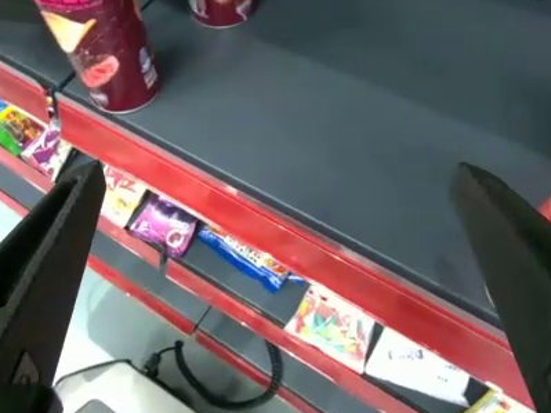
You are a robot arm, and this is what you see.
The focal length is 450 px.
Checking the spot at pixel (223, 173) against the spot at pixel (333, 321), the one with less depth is the spot at pixel (223, 173).
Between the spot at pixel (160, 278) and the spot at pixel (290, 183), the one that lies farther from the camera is the spot at pixel (160, 278).
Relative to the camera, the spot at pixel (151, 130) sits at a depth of 37.0 cm.
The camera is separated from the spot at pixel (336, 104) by 37.9 cm.
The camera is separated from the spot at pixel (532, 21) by 41.8 cm.
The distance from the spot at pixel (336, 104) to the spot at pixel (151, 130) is 15.5 cm.
